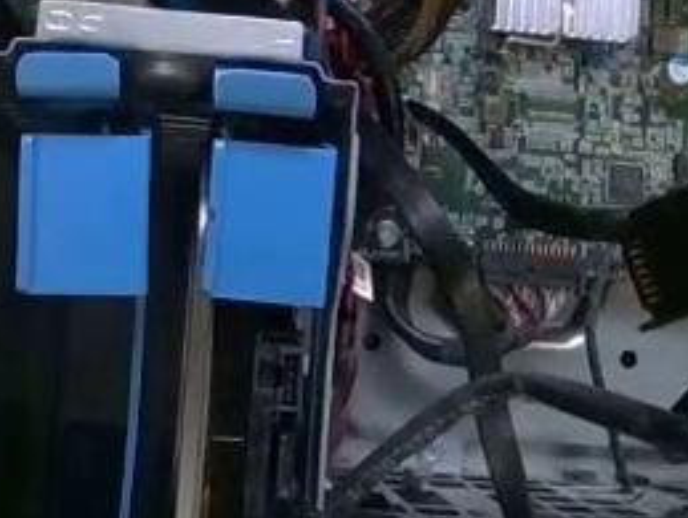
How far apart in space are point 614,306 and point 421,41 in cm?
12.7

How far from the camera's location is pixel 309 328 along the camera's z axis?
17.8cm

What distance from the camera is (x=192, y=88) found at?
0.176 m

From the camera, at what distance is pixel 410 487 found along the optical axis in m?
0.286

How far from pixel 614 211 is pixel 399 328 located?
7.4 centimetres

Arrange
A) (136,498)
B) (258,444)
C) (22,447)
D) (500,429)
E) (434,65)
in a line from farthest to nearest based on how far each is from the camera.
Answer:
(434,65) > (22,447) > (500,429) > (136,498) > (258,444)

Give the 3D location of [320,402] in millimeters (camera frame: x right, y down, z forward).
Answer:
(-4, 24, 180)

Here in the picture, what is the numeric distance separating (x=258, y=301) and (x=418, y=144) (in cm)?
14.8

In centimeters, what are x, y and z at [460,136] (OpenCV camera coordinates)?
(3.4, -3.6, 31.3)

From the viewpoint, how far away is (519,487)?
232 mm

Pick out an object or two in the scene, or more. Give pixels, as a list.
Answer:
- loose connector (686, 253)

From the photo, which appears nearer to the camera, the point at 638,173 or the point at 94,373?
the point at 94,373

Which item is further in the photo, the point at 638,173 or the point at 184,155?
the point at 638,173

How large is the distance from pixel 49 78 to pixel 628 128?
0.210m

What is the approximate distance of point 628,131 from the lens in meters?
0.327

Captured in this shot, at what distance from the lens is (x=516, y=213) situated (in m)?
0.316

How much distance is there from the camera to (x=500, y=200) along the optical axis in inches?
12.43

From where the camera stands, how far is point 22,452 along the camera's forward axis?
29.4 centimetres
